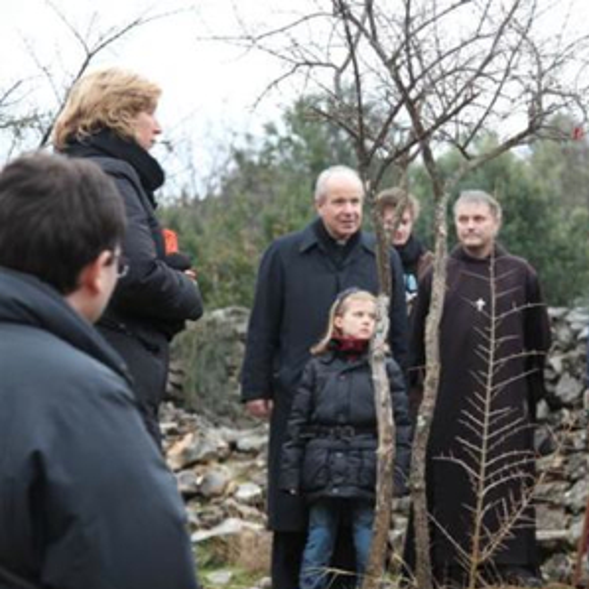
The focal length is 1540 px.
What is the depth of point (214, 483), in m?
11.86
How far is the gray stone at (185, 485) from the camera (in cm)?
1183.6
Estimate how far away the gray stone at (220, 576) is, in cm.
922.7
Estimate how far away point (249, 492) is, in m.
11.77
